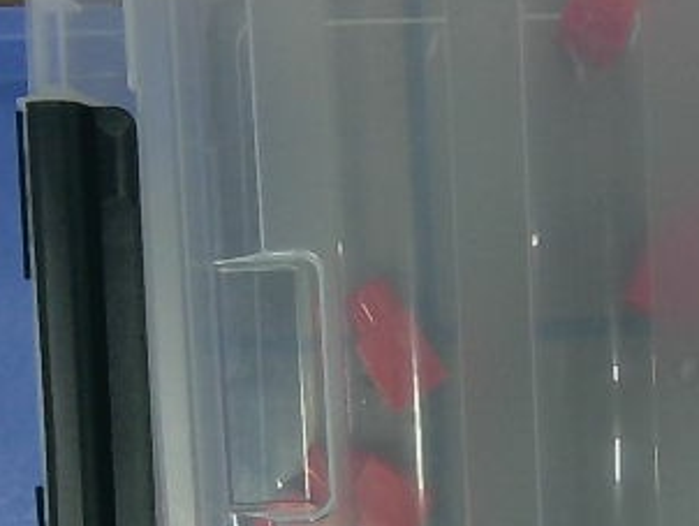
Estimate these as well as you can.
| measured depth of the spot at pixel (144, 508) (cm) | 34.1 |
| depth to the spot at pixel (109, 466) (cm) | 33.8 |
| the spot at pixel (47, 218) range from camera (cm) | 33.5 |
| the spot at pixel (156, 492) depth (from camera) (cm) | 34.2 |
| measured distance the spot at pixel (156, 492) to the spot at pixel (35, 167) (cm) | 10.7 |
| the spot at pixel (61, 135) camera distance (cm) | 33.6 |
| the spot at pixel (45, 1) range from camera (cm) | 34.0 |
| the spot at pixel (35, 167) camera distance (cm) | 33.7 |
